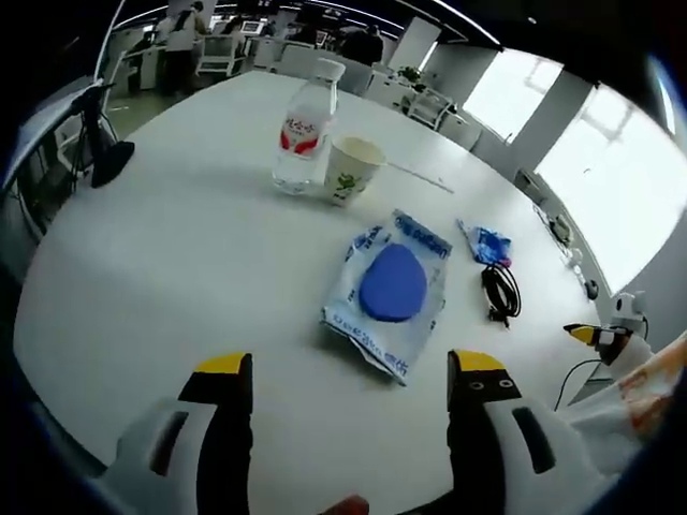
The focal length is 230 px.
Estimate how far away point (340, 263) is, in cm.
25.1
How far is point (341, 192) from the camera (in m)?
0.28
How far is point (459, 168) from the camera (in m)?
0.68
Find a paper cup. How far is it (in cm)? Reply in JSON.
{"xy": [359, 172], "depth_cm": 25.7}
